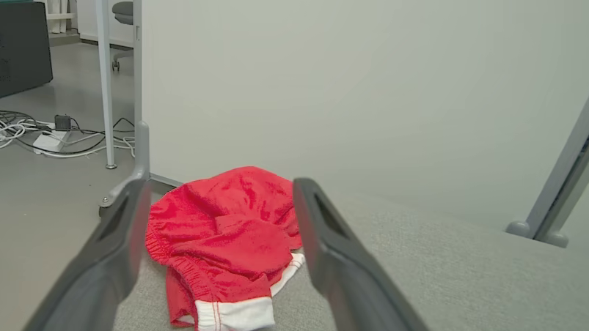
The camera is separated from pixel <382, 185> by thirty-five inches.
Of pixel <522, 295> and pixel <506, 124>, the more remote from the camera is pixel <506, 124>.
The range from the camera to pixel <344, 15> is thirty inches.
In terms of distance to the camera, between pixel <30, 119> and pixel <579, 146> the larger belongs to pixel <30, 119>.
A string stretched from pixel <522, 295> to pixel <382, 185> would measure twenty inches.
Pixel <440, 23> has a depth from the camera of twenty-nine inches.
